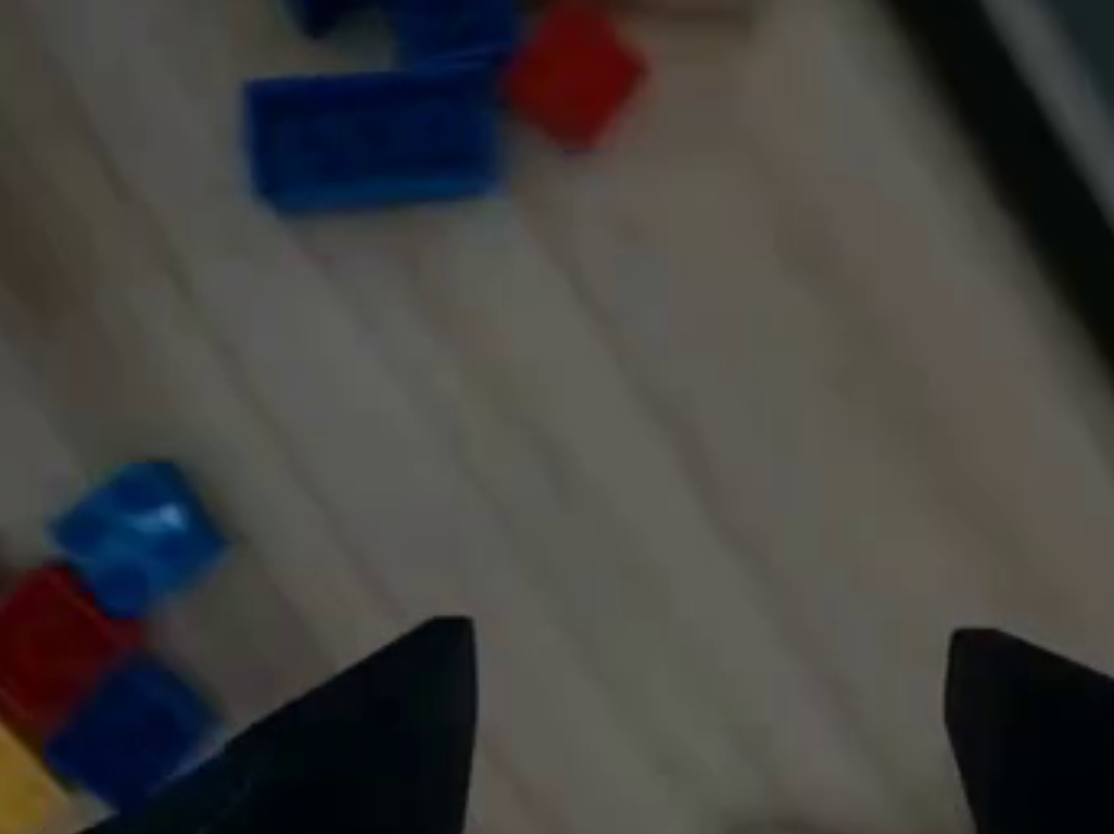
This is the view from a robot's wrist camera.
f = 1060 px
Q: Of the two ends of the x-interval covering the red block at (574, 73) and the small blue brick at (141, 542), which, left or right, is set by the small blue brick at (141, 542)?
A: left
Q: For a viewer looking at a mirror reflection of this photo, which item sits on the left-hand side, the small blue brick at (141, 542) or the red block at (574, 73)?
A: the red block
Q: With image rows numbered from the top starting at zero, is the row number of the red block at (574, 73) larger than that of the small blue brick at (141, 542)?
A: no
